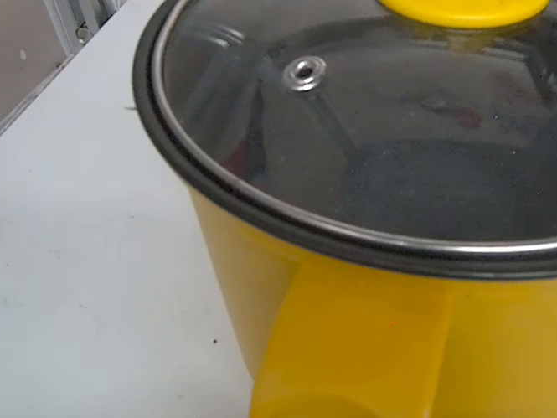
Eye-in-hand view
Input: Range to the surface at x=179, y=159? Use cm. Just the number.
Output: 12.4
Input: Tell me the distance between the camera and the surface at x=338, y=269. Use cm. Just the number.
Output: 10.2
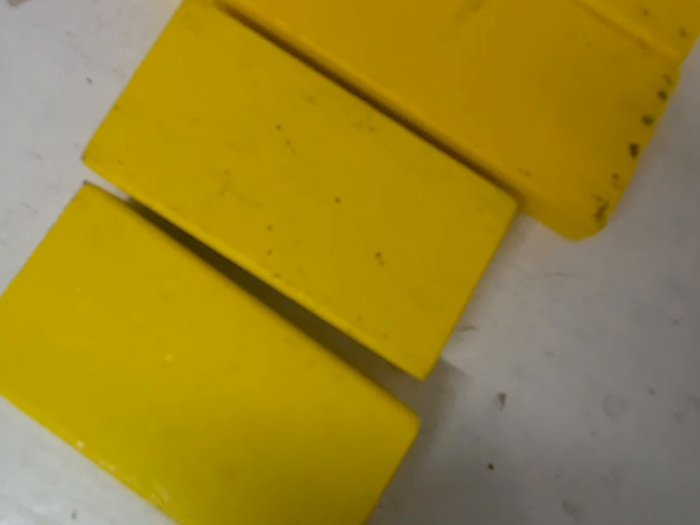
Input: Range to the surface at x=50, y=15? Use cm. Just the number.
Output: 11.0
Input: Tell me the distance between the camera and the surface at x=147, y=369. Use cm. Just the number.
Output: 9.1
